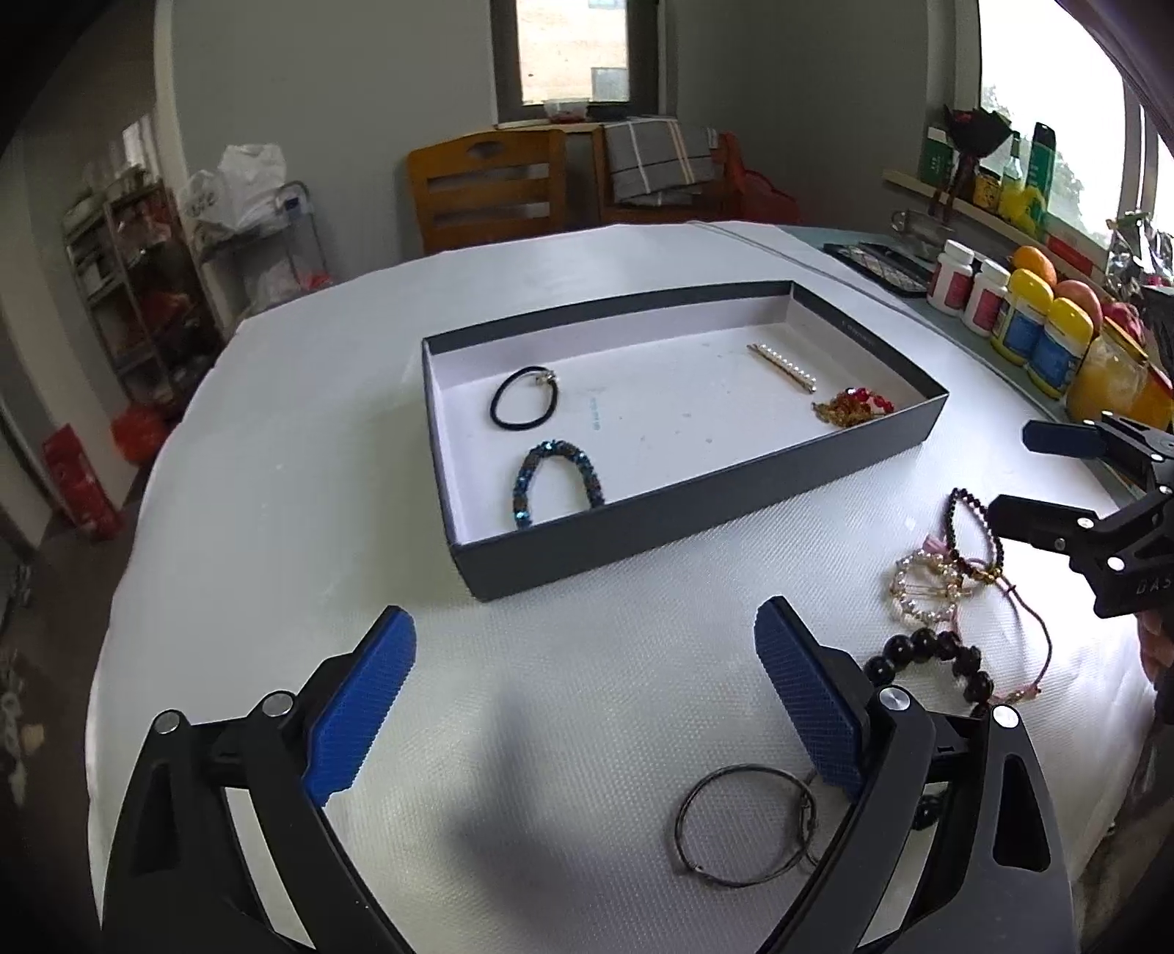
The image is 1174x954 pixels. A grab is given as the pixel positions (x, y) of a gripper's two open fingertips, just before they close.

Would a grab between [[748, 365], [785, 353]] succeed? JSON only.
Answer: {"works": true}

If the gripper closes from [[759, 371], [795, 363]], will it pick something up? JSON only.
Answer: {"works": true}

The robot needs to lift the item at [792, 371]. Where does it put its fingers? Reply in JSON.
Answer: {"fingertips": [[751, 374], [801, 360]]}

